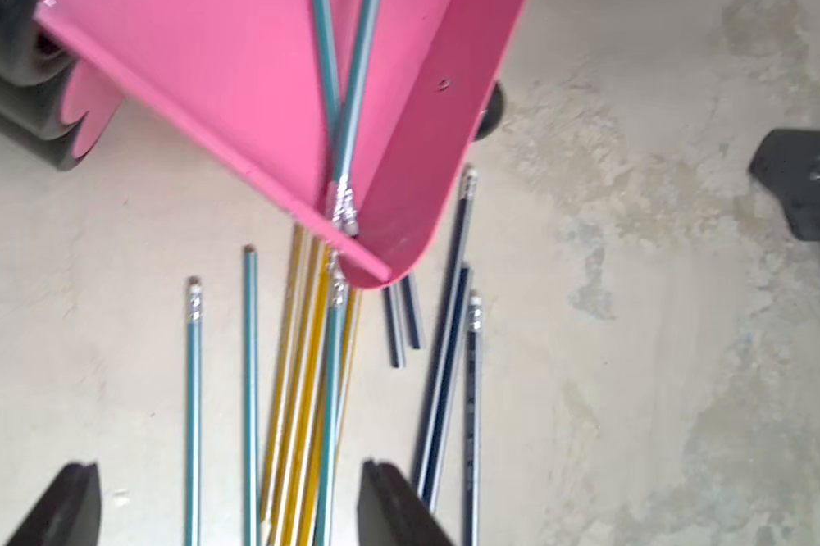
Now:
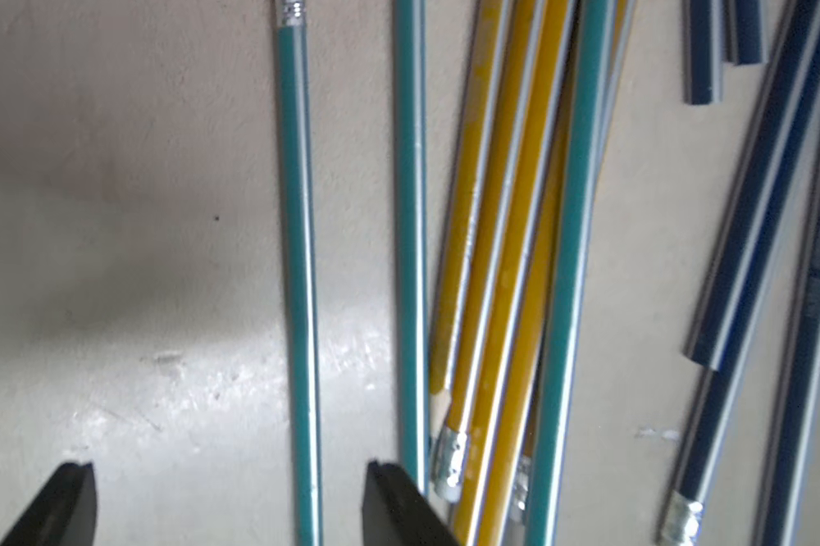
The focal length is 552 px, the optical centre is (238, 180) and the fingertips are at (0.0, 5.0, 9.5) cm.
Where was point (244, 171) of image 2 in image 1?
[168, 390]
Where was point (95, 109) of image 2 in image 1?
[99, 355]
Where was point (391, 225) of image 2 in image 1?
[241, 423]
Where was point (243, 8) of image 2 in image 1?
[174, 310]
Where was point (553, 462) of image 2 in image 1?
out of view
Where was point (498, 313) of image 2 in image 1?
[295, 474]
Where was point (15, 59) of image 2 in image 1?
[65, 330]
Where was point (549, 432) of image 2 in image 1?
out of view
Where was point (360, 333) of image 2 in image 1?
[223, 483]
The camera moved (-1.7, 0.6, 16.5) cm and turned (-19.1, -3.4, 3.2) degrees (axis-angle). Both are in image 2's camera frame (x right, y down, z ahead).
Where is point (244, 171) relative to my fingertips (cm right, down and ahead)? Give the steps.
Same point in image 1: (168, 390)
Lens distortion: small
Without the rotation = (168, 390) rotated by (19.1, 3.4, -3.2) degrees = (211, 199)
Shift in x = 211 - 244 = -33 px
Pixels from centre = 211 - 238 = -27 px
Depth = (focal length · move right - pixels from centre · move ahead) / shift = (552 · (-1.7) - (-27) · 16.5) / (-33) = (-938.4 - (-445.5)) / (-33) = -492.9 / (-33) = 14.9 cm
Right of the camera = (x - centre x) · depth / focal length = (244 - 238) · 14.9 / 552 = 0.2 cm
Down from the camera = (y - centre y) · depth / focal length = (171 - 180) · 14.9 / 552 = -0.2 cm
From the fingertips = (right, down, depth) - fingertips = (0.2, -0.2, 14.9) - (0.0, 5.0, 9.5) = (0.2, -5.2, 5.4) cm
Between the fingers? no
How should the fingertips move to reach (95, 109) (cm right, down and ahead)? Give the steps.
Same point in image 1: (99, 355)
Lens distortion: small, but non-square pixels can throw off triangulation
Depth ≈ 13.3 cm
Right of the camera = (x - centre x) · depth / focal length = (95 - 238) · 13.3 / 552 = -3.4 cm
Down from the camera = (y - centre y) · depth / focal length = (109 - 180) · 13.3 / 552 = -1.7 cm
From the fingertips = (right, down, depth) - fingertips = (-3.4, -1.7, 13.3) - (0.0, 5.0, 9.5) = (-3.4, -6.7, 3.8) cm
Between the fingers? no
